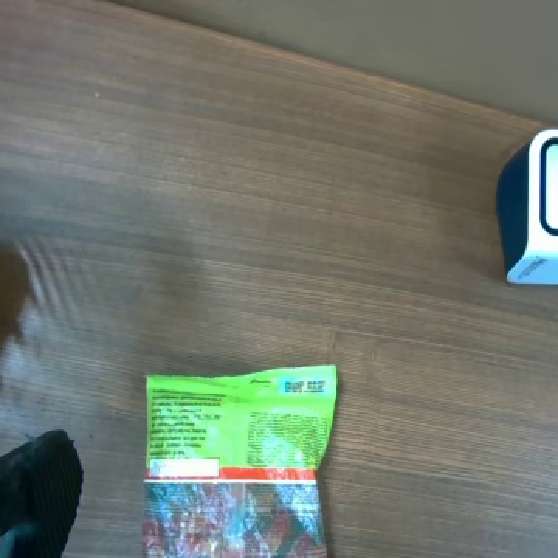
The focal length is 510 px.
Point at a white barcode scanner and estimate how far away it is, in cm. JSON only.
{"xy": [557, 185], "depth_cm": 42.8}
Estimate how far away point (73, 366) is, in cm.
38.0
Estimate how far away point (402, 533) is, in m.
0.383
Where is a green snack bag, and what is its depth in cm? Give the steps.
Pixel: (241, 427)
Edges: (146, 461), (320, 461)
Span in the image = 320 - 146 = 174 px
Physical span ≈ 12.2 cm
Distance = focal length × physical span / span in the image = 510 × 12.2 / 174 = 35.8 cm
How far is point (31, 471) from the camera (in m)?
0.082
